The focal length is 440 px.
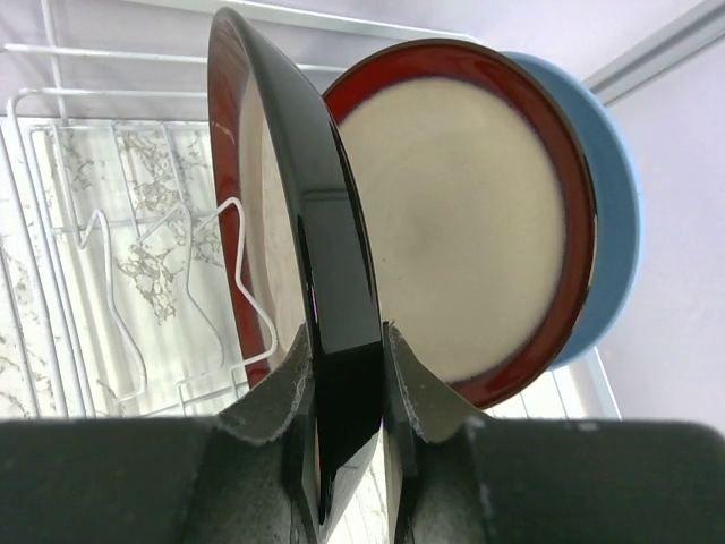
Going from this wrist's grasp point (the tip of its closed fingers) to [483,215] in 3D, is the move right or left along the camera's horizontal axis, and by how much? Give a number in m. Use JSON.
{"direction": "right", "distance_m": 0.065}

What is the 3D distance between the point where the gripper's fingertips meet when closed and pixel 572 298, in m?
0.112

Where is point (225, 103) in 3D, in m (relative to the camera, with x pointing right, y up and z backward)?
(-0.065, 0.082, -0.214)

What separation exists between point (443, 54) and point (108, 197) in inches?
8.53

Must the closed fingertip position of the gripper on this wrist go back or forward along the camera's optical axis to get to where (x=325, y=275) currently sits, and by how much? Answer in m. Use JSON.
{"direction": "back", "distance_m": 0.040}

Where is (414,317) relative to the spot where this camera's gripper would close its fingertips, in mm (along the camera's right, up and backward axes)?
(33, -6, -112)

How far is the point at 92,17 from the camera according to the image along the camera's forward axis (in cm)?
20.9

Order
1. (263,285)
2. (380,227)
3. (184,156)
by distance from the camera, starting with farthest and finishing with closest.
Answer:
(184,156)
(380,227)
(263,285)

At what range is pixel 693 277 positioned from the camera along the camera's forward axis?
41.5cm

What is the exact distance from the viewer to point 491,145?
0.727 feet

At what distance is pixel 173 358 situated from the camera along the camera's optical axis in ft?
0.891

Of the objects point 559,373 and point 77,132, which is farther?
point 559,373

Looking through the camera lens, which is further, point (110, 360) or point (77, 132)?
point (77, 132)

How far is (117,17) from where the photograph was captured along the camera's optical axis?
0.213m

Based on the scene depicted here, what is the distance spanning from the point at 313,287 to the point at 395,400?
0.033 m

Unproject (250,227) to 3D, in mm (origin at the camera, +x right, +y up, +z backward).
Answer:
(-60, 25, -241)

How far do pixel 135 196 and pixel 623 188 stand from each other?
0.926ft

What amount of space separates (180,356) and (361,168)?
0.162 m

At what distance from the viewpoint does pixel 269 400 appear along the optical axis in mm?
85

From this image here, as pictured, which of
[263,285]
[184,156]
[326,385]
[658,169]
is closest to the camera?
[326,385]

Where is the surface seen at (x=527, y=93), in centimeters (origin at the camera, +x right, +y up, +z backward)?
(7.7, 8.2, -20.2)

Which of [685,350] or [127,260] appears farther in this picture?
[685,350]

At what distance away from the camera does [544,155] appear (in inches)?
8.09

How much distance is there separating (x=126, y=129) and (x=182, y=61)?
7.2 cm

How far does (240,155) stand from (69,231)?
12.0 cm

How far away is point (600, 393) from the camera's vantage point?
474 millimetres

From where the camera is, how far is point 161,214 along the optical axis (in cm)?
29.0
